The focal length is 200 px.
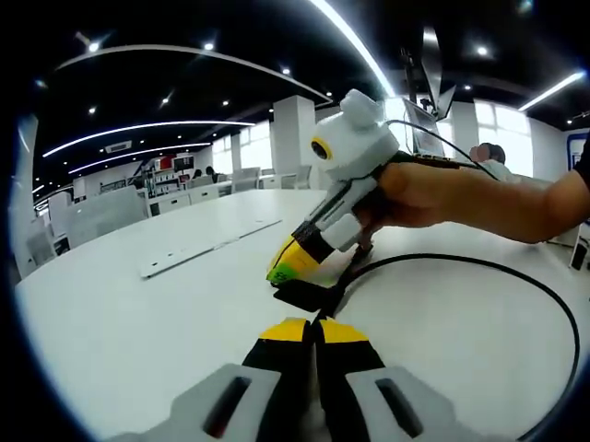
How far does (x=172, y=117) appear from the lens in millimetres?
3458

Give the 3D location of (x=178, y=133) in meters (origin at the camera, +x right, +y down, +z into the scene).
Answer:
(-4.254, -3.033, 4.819)

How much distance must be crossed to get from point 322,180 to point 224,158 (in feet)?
11.334

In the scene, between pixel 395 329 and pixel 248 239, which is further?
pixel 248 239

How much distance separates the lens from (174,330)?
118mm

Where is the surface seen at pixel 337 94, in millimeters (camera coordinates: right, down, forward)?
(744, -3250, 3958)

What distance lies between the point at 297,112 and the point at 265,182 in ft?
6.946

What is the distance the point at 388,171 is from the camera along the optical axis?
0.158 metres

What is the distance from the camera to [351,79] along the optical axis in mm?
3123

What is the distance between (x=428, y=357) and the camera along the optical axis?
0.085m

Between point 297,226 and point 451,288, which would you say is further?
point 297,226

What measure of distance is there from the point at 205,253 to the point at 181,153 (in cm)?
750.6

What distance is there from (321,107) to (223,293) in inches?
229.26

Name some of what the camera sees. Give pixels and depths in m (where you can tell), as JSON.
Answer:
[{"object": "flat black Velcro strap", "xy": [304, 296], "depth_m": 0.167}, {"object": "black charging cable", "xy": [513, 272]}, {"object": "white power strip", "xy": [206, 247], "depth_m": 0.288}]

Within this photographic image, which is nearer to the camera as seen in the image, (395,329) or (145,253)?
(395,329)

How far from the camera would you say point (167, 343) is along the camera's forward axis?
0.102 metres

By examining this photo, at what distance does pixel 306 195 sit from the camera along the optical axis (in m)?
0.721

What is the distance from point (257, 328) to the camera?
5.15 inches
